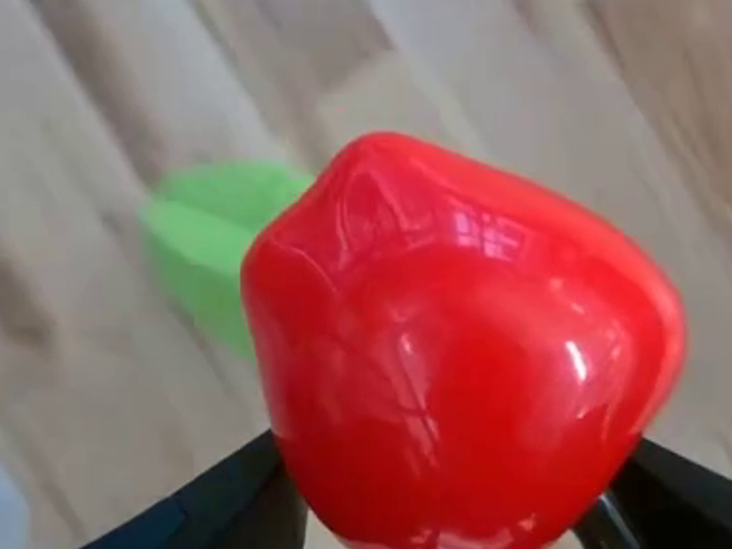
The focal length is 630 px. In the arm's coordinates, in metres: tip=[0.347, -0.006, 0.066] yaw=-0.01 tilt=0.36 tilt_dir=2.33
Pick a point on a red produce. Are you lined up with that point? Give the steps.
Red produce: pixel (456, 363)
Going straight down, the gripper lands at: (450, 444)
Error right in the image ≈ 0.006 m
Error up in the image ≈ 0.019 m
Image right, in the arm's axes = (cos(yaw), sin(yaw)) = (cos(-0.01), sin(-0.01)) = (1.000, -0.010)
Image up, in the arm's axes = (-sin(yaw), cos(yaw)) = (0.010, 1.000)
Move = error right × image right + error up × image up = 0.006 × (1.000, -0.010) + 0.019 × (0.010, 1.000) = (0.006, 0.019) m
Target = tip + move = (0.347, -0.006) + (0.006, 0.019) = (0.353, 0.013) m
Length of the move = √(0.006² + 0.019²) = 0.01992 m
Lined up (within 0.02 m)? 0.01992 < 0.02, so yes
